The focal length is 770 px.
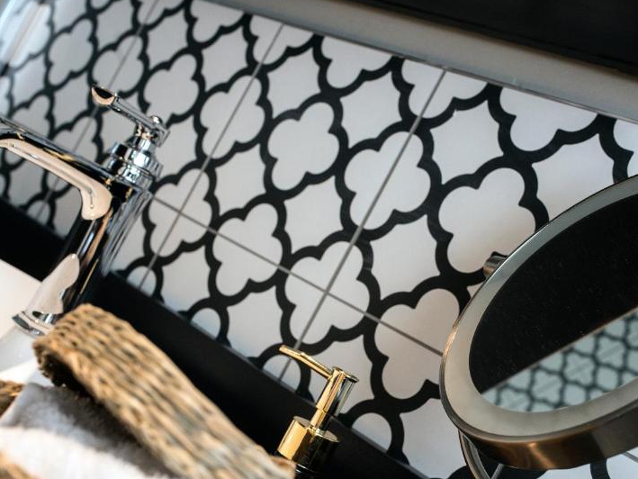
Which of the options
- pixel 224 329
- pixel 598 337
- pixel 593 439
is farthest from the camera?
pixel 224 329

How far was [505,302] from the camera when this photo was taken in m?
0.60

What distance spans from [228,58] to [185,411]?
0.80 meters

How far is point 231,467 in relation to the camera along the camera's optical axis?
0.31 meters

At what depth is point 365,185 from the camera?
0.85 m

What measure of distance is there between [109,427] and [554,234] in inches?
15.1

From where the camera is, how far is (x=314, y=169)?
0.90m

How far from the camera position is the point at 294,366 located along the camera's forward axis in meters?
0.82

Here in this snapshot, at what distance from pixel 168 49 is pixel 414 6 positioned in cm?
41

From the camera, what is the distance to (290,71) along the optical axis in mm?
975

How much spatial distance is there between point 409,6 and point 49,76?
0.64m

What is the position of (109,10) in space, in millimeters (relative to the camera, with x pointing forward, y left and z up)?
(1211, 322, 352)

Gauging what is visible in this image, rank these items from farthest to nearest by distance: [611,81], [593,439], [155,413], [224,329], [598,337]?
[224,329]
[611,81]
[598,337]
[593,439]
[155,413]

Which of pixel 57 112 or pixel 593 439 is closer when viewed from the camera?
pixel 593 439

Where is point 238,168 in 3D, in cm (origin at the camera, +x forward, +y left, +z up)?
(97, 10, 9)

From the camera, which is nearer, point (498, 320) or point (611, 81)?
point (498, 320)

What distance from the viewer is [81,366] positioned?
0.34 meters

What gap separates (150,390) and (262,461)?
6cm

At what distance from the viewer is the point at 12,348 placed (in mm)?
788

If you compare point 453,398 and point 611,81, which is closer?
point 453,398

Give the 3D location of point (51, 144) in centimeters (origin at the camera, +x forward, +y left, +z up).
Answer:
(82, 28, 10)

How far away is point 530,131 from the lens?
29.7 inches

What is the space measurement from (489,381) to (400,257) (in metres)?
0.27
